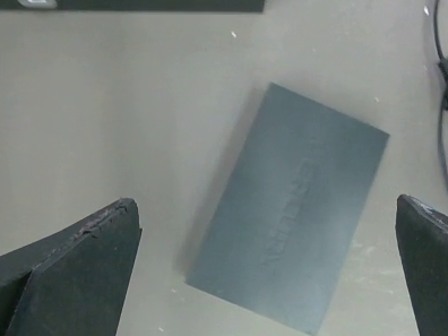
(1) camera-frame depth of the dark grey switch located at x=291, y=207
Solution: 31.6 centimetres.
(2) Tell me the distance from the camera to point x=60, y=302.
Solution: 10.0 centimetres.
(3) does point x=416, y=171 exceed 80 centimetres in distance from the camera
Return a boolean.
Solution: False
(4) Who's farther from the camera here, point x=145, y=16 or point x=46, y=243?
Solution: Point x=145, y=16.
